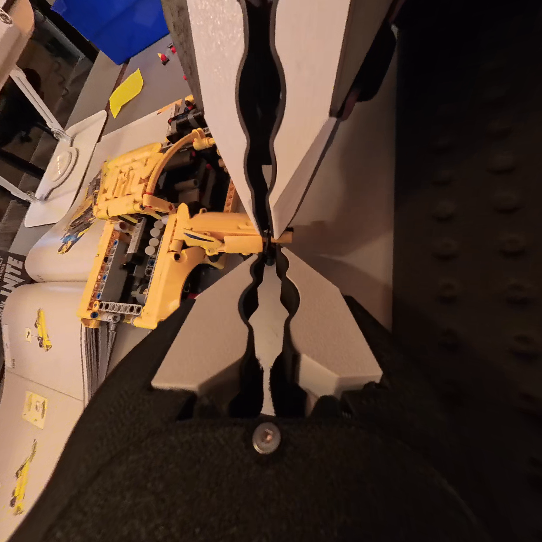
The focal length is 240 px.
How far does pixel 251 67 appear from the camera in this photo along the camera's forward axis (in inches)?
3.89

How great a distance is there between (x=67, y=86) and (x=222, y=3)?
13.757ft

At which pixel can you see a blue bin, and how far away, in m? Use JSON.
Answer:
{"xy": [113, 22], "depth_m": 0.405}

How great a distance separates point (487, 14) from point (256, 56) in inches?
6.18

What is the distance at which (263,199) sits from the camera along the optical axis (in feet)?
0.412

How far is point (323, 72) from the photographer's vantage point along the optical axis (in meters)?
0.084

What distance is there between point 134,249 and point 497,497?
0.792ft

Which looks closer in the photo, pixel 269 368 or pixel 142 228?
pixel 269 368

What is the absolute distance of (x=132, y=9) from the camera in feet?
1.263

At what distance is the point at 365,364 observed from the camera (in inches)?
2.70

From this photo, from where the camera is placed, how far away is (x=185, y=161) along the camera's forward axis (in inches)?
7.99

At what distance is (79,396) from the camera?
0.224 meters

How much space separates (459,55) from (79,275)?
379 mm

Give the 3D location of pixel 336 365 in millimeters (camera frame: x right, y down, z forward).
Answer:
(19, 28, 68)

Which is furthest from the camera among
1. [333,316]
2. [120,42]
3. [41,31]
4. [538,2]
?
[41,31]

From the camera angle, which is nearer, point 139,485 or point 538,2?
point 139,485

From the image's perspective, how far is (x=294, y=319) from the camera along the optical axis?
0.277 ft

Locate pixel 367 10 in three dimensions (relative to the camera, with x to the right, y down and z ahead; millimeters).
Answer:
(30, -79, 73)

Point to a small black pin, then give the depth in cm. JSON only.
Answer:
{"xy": [267, 237], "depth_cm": 13.7}
